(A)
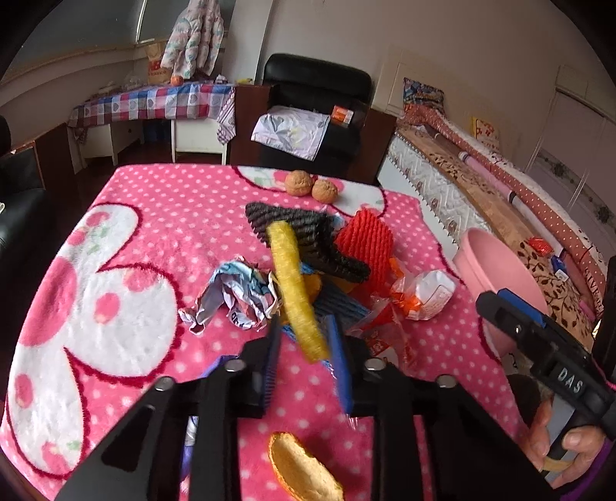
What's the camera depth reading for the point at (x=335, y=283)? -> ~19.4 centimeters
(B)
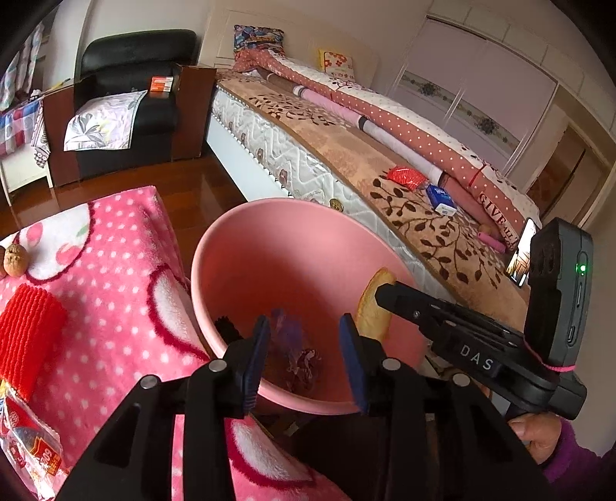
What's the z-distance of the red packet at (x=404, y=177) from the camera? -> ~47.0 centimeters
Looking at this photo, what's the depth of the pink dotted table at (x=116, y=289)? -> ~15.3 centimeters
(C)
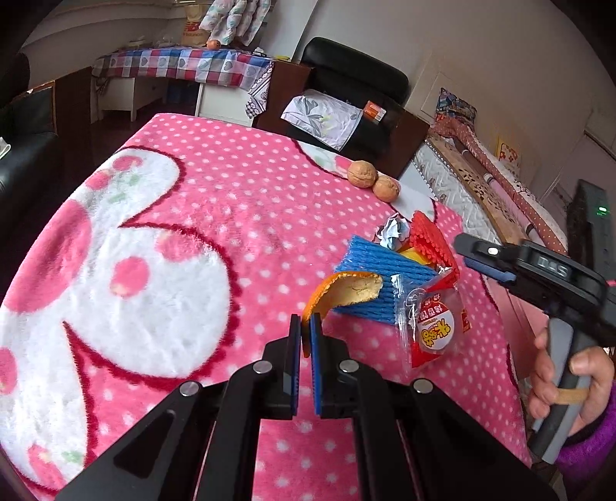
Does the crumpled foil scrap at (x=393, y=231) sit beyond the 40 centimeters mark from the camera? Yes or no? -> No
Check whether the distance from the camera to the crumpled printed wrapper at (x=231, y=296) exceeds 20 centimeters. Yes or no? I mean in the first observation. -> No
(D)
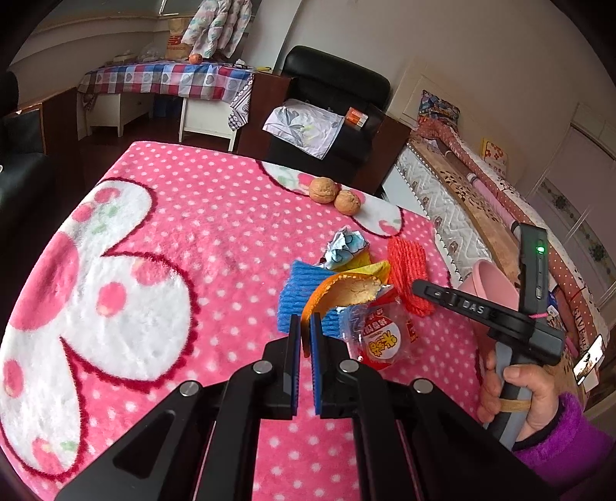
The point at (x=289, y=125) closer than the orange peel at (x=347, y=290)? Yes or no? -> No
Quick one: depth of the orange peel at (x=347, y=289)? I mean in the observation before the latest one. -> ~14.1 centimeters
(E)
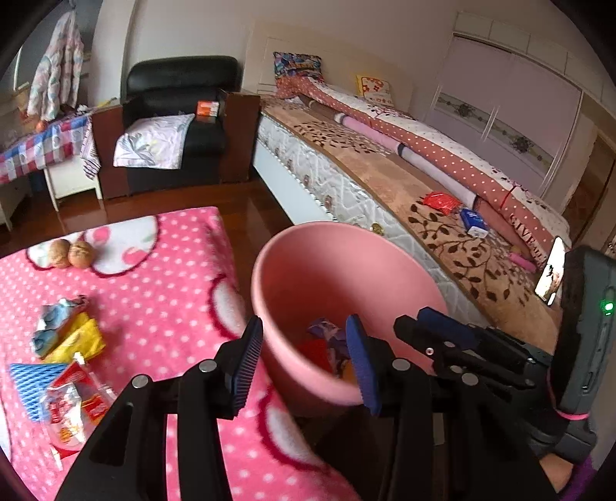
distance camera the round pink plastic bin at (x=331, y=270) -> ~34.0 centimeters
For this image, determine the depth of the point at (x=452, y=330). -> ~15.7 centimeters
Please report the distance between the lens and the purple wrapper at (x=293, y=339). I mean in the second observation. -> ~33.8 centimeters
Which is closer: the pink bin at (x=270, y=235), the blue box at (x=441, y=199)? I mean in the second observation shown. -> The pink bin
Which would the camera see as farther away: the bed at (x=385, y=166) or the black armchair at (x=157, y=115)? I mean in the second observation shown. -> The black armchair
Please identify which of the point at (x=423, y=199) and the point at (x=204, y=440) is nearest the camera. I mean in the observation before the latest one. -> The point at (x=204, y=440)
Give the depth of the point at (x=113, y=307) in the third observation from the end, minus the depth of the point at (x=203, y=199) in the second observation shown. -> -87.5 centimeters
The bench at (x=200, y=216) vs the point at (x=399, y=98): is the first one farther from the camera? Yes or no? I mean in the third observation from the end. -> No
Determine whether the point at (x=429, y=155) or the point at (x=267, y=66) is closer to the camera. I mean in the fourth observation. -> The point at (x=429, y=155)
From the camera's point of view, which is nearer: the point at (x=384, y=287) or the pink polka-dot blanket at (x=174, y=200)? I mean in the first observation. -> The point at (x=384, y=287)
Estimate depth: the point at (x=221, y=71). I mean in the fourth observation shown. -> ~91.0 centimeters
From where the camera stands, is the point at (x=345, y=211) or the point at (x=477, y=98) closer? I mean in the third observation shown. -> The point at (x=345, y=211)
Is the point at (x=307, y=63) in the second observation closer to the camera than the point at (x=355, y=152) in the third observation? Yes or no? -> No
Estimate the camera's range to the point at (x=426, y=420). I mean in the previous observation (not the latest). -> ~4.9 centimeters
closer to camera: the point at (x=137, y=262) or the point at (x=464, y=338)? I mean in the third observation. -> The point at (x=137, y=262)
